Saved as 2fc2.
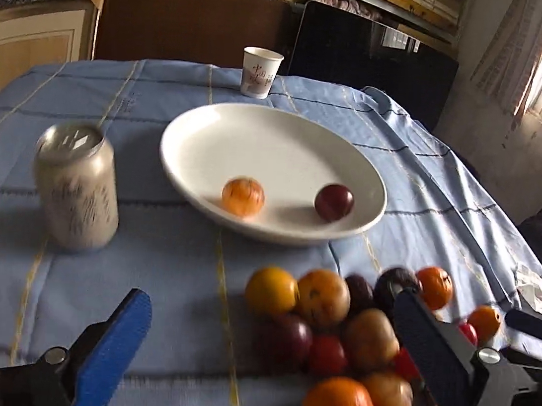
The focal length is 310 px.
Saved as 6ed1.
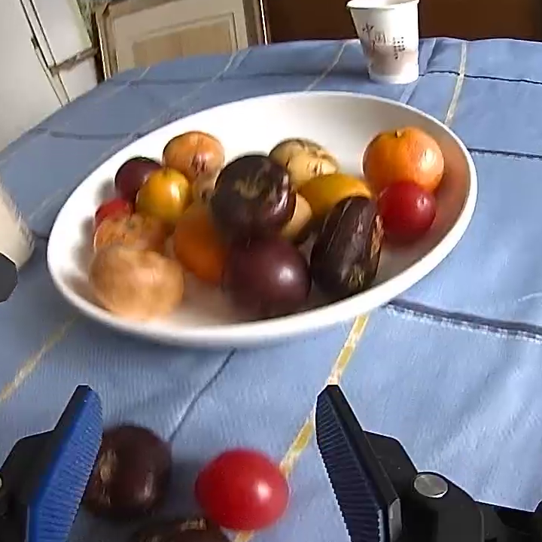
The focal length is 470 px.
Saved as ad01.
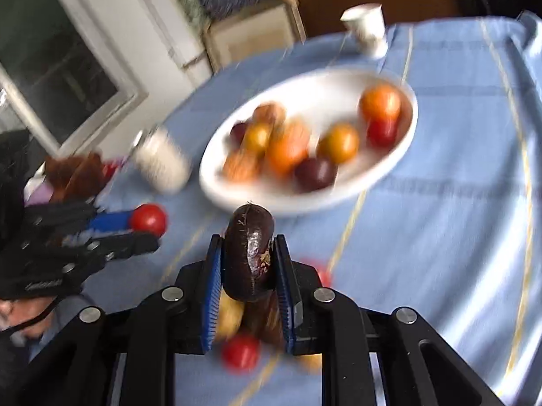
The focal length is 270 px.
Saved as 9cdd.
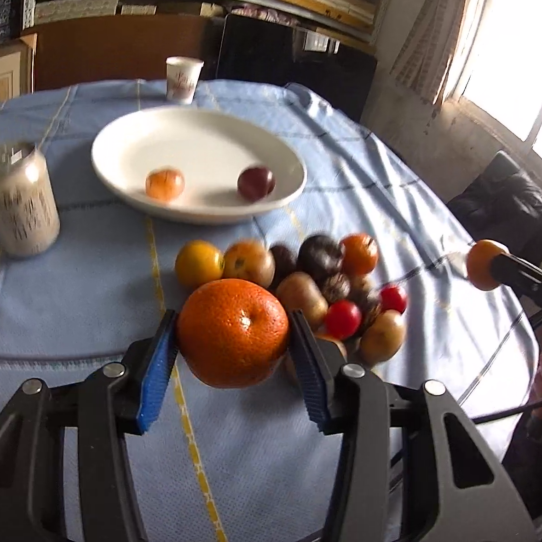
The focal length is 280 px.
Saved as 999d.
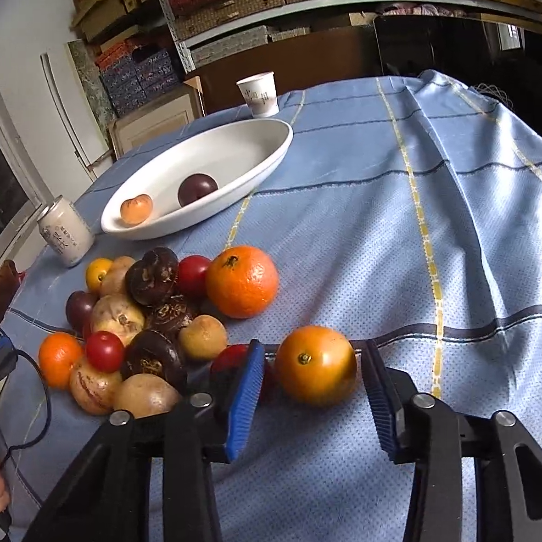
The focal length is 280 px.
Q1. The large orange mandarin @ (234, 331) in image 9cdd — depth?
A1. The depth is 0.102m.

